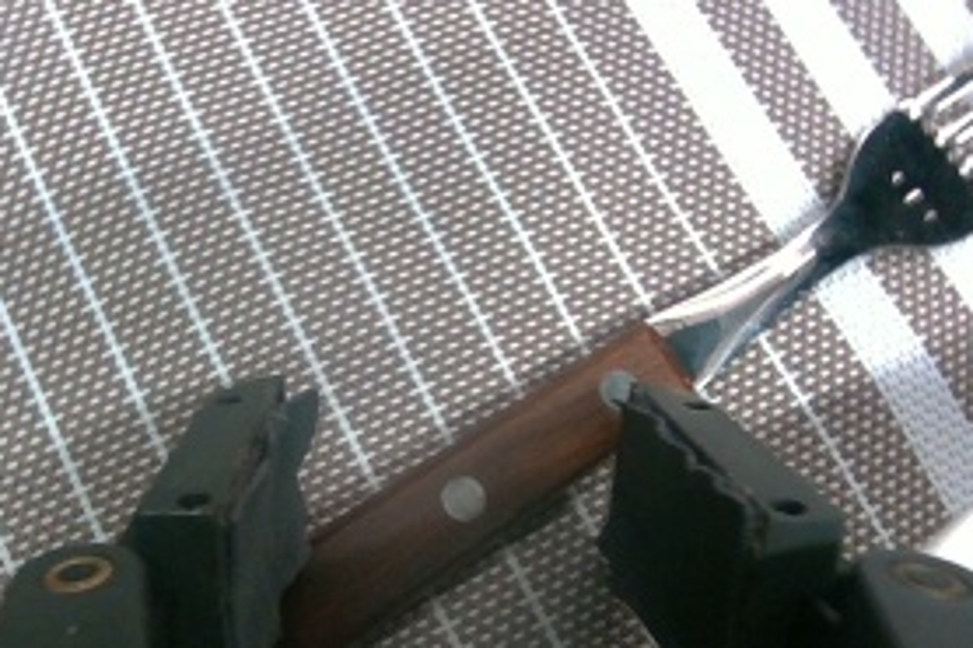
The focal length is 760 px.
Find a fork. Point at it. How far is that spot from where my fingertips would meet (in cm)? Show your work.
Where the fingertips would meet: pixel (449, 471), depth ~ 11.4 cm
Fork: pixel (960, 152), depth ~ 12.7 cm
Ahead = object depth - fingertip depth = 12.7 - 11.4 = 1.3 cm
Right of the fingertips ~ 8.7 cm
Down from the fingertips ~ -5.3 cm
Total distance = sqrt(ahead**2 + right**2 + down**2) = sqrt(1.3**2 + 8.7**2 + (-5.3)**2) = 10.3 cm
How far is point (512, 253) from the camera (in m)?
0.119
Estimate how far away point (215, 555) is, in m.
0.068
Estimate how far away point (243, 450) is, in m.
0.078
